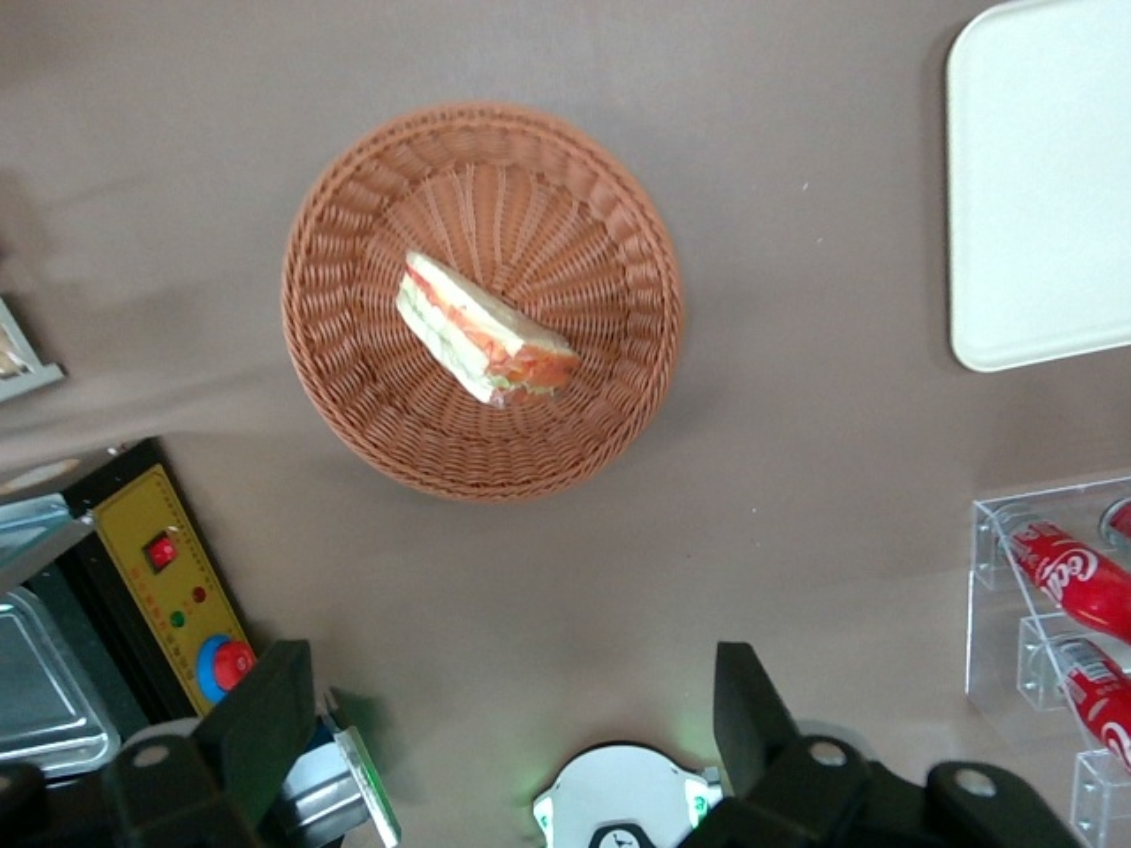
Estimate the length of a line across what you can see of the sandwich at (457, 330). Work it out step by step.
Physical size ≈ 13.9 cm
Edges: (398, 293), (555, 391)
Size in pixels = sqrt((555 - 398)^2 + (391 - 293)^2) = 185 px
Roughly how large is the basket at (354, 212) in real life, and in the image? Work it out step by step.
Physical size ≈ 29.3 cm
Edges: (282, 322), (680, 282)
Size in pixels = sqrt((680 - 282)^2 + (322 - 282)^2) = 400 px
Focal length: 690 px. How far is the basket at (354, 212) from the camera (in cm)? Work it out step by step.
Distance from the camera = focal length * physical size / size in pixels = 690 * 29.3 / 400 = 50.5 cm
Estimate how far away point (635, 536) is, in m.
0.631
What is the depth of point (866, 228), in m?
0.531
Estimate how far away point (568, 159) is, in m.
0.478
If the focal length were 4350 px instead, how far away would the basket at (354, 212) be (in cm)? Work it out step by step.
Distance from the camera = focal length * physical size / size in pixels = 4350 * 29.3 / 400 = 318.6 cm
